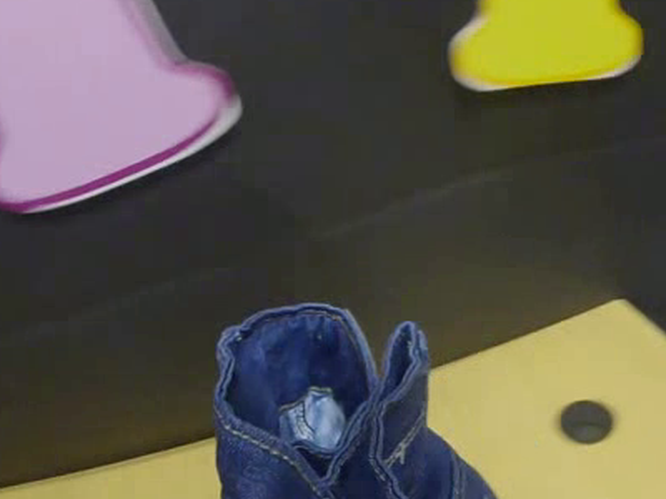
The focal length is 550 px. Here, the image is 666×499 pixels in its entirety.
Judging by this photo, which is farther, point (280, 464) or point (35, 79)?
point (35, 79)

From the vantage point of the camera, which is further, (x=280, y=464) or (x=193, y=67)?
(x=193, y=67)

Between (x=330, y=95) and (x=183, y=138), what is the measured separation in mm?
94

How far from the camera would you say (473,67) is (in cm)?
33.1

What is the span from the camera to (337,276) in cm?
39.8

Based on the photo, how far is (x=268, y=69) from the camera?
298mm

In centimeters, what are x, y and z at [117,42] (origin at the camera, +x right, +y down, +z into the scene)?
(-11.4, -13.5, 25.9)

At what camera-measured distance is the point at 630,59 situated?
0.352m

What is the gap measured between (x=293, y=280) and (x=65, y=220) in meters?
0.169

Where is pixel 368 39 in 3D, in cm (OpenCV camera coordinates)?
(2.5, -14.7, 30.3)

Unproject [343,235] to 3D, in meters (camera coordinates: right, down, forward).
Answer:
(0.008, -0.012, 0.382)

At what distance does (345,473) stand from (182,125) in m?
0.246

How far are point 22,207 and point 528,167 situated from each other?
360 millimetres

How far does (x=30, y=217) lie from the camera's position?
30.1 cm

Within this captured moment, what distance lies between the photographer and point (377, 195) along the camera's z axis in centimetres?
37.3

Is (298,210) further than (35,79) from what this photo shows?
Yes

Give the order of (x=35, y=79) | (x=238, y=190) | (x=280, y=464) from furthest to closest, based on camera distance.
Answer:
(x=238, y=190)
(x=35, y=79)
(x=280, y=464)

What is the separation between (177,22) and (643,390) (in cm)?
36.4

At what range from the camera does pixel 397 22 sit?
0.302 metres

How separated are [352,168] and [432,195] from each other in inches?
2.68

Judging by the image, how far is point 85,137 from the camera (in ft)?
0.935

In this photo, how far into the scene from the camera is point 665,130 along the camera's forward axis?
0.403 metres

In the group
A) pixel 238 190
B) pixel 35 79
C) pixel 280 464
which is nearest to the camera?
pixel 280 464
